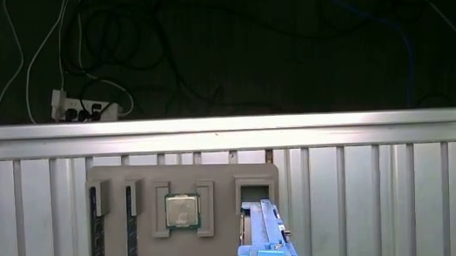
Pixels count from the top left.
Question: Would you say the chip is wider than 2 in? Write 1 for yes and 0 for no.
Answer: 0

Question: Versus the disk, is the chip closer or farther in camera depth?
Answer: Farther

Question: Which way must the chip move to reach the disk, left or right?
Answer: Right

